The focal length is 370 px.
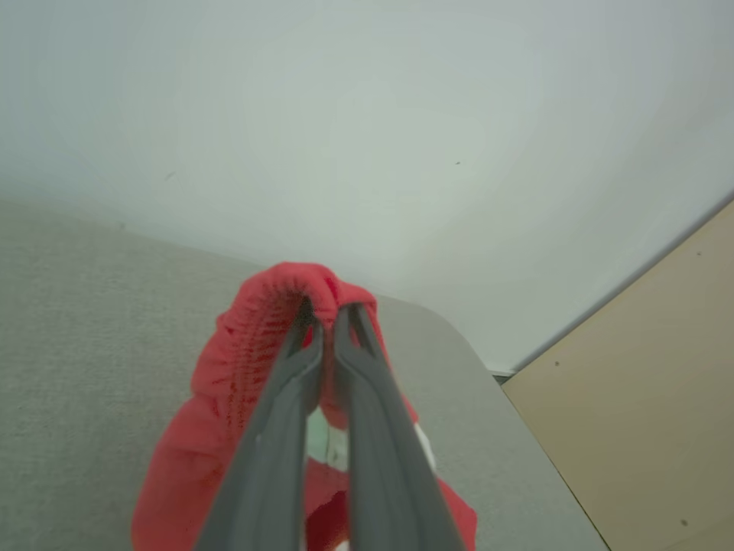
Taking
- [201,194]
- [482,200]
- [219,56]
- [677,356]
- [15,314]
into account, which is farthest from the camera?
[677,356]

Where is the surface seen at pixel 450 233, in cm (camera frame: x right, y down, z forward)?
(14.5, -7.3, 67.6)

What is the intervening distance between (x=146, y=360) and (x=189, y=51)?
327mm

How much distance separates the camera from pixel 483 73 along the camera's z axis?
535 millimetres

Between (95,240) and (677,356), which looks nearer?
(95,240)

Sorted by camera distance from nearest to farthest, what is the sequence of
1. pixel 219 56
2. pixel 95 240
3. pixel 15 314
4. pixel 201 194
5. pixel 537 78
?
pixel 15 314, pixel 95 240, pixel 219 56, pixel 201 194, pixel 537 78

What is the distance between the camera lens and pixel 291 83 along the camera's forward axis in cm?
44.0

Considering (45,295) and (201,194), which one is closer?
(45,295)

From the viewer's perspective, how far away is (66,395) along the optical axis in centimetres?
18.1

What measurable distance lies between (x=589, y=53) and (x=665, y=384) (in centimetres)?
61.8

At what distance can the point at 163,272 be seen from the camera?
312 millimetres

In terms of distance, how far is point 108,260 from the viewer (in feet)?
0.916

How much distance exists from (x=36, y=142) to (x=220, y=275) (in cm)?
25.0

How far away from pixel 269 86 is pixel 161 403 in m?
0.370

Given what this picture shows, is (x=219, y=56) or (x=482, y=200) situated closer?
(x=219, y=56)

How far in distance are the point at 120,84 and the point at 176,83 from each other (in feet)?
0.184

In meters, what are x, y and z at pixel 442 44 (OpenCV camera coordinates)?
(0.094, -0.291, 0.489)

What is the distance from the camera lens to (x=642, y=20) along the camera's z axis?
0.541 m

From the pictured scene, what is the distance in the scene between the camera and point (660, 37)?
0.569 meters

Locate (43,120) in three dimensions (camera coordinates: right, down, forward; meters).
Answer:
(-0.335, -0.163, 0.346)

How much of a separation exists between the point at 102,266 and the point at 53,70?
0.226 metres

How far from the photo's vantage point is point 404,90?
507 mm

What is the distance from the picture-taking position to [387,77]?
1.593 feet
